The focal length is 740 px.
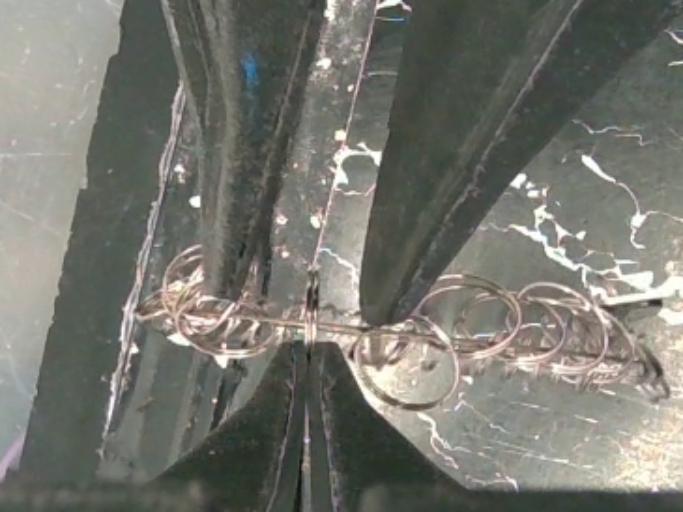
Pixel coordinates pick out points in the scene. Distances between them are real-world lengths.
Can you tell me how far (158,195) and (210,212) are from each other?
0.310 m

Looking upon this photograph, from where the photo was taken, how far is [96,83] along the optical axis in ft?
1.421

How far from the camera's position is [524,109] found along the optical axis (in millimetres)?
106

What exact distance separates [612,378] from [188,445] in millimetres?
229

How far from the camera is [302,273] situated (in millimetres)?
395

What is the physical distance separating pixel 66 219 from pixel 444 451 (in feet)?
0.844

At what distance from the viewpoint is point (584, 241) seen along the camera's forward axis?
348 mm

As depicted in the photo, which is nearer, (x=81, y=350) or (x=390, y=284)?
(x=390, y=284)

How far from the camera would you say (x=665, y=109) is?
1.111 ft

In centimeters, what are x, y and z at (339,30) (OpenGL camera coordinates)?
(-0.1, 12.1, -39.5)

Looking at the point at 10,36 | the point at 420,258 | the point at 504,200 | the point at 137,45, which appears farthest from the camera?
the point at 10,36

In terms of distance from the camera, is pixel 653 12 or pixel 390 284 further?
pixel 390 284

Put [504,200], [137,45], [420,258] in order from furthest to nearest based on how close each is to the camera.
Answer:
[137,45] → [504,200] → [420,258]

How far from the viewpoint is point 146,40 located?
42.2 centimetres

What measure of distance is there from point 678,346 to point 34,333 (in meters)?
0.356

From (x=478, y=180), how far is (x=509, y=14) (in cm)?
2.5

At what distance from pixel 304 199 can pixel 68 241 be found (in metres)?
0.150

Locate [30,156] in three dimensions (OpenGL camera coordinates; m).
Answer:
(-0.192, 0.062, -0.446)

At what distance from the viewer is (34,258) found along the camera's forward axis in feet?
1.454

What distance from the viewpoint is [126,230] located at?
1.389ft

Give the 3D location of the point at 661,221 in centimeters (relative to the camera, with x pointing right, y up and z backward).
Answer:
(14.5, 1.6, -33.8)

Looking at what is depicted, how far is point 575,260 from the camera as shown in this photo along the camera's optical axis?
0.349 metres

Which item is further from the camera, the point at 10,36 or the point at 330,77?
the point at 10,36
